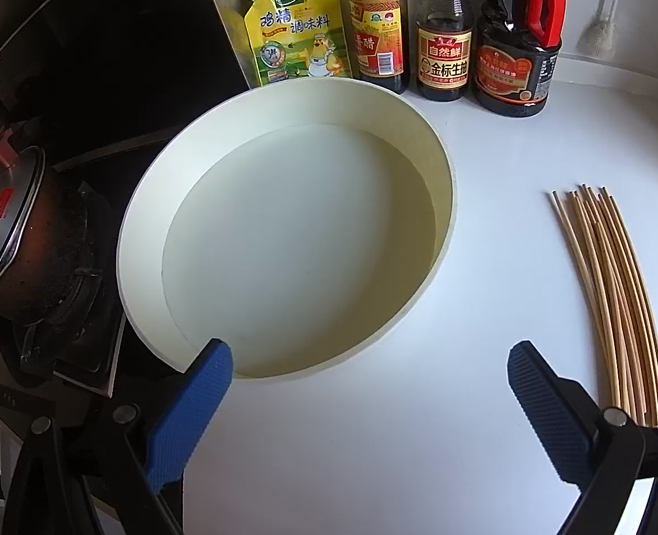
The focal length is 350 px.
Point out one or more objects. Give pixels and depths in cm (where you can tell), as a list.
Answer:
- dark lidded pot [7, 239]
- black stove [69, 329]
- yellow-capped vinegar bottle [377, 10]: 27.7 cm
- yellow-capped soy sauce bottle [442, 16]: 27.4 cm
- round white basin [281, 229]: 30.2 cm
- bigger dark bottle [520, 27]: 24.7 cm

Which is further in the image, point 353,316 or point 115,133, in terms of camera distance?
point 115,133

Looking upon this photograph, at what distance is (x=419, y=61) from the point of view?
1.110 ft

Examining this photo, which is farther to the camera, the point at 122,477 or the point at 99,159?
the point at 99,159

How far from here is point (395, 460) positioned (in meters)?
0.22

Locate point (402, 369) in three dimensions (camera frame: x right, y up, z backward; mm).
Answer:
(55, -79, -252)

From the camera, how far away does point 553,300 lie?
24.5cm

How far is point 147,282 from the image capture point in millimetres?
282

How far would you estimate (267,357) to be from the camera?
25.3 centimetres

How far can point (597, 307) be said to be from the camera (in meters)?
0.23

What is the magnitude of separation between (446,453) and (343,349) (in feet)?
0.37

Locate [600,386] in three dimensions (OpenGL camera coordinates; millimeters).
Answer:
(216, -103, -204)

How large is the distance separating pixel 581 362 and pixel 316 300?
0.738 ft

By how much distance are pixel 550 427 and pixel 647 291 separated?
276 mm

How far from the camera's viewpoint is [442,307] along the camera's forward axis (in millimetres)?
266

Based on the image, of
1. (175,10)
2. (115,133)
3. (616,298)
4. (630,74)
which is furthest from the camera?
(115,133)

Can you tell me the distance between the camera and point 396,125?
295 mm

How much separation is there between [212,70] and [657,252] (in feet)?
1.80
